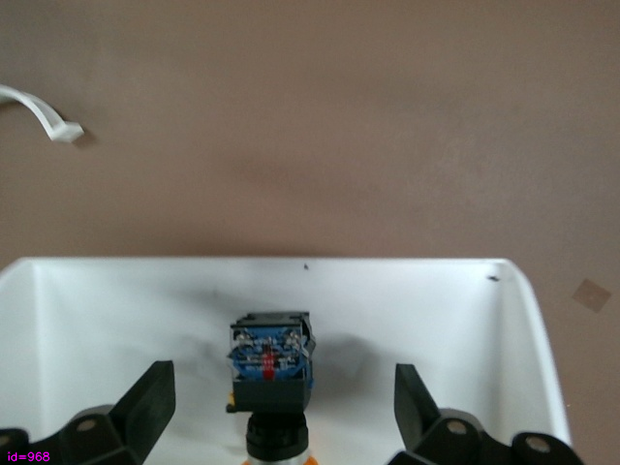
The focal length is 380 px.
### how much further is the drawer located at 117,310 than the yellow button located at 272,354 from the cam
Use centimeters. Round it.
5

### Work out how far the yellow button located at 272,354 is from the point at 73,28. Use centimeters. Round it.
45

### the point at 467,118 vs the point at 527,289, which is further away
point at 467,118

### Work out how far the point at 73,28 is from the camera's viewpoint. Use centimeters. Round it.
42

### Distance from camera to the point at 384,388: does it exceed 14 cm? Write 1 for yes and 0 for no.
1

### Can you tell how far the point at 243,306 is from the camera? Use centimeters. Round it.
22

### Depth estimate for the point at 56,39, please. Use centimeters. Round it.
42

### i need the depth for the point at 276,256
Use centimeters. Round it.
41

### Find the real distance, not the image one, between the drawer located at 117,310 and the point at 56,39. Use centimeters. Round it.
37

